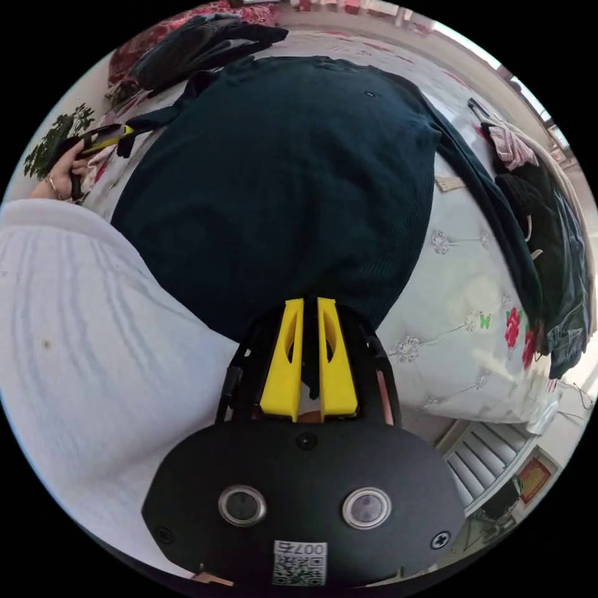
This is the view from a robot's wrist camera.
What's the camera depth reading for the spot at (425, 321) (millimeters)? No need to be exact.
Roughly 231 millimeters.
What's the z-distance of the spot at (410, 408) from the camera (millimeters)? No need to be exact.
Roughly 240 millimeters.
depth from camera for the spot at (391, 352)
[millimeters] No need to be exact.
Roughly 232 millimeters.
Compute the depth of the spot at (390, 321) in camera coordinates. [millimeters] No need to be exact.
Roughly 233 millimeters.
